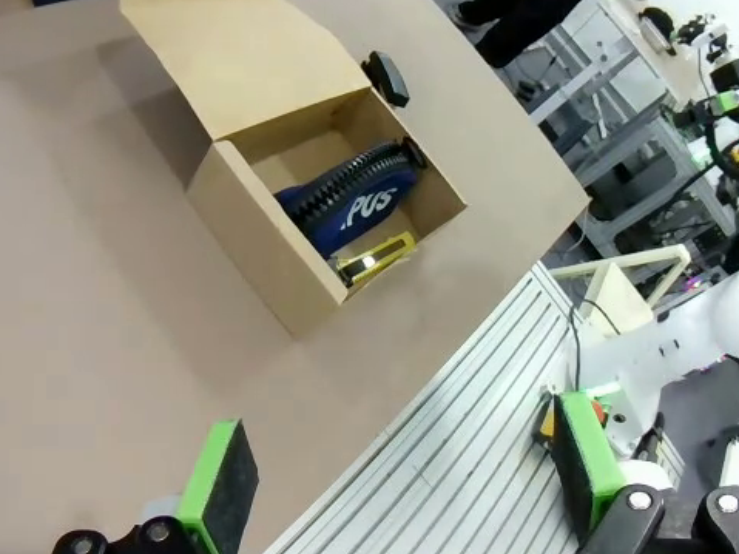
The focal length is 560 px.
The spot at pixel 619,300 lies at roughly 127.9 cm from the camera.
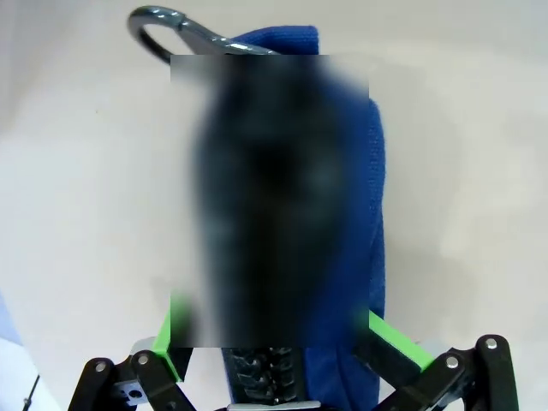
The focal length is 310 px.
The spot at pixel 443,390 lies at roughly 7.0 cm from the camera.
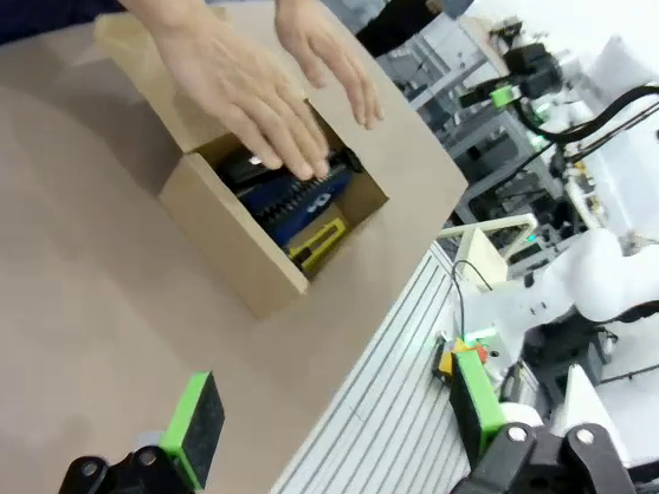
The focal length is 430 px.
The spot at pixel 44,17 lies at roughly 42.8 cm from the camera.
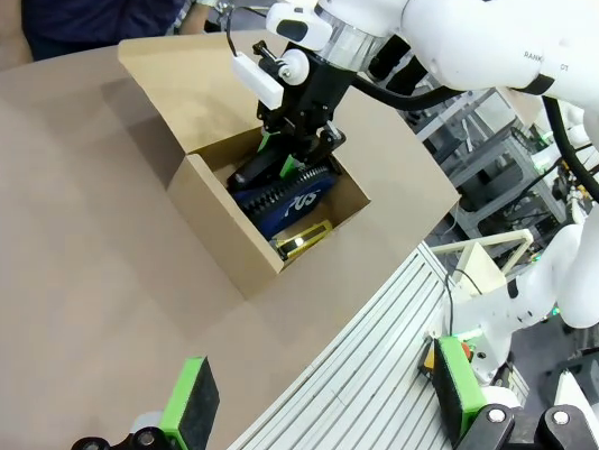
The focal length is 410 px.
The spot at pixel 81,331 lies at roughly 38.3 cm from the camera.
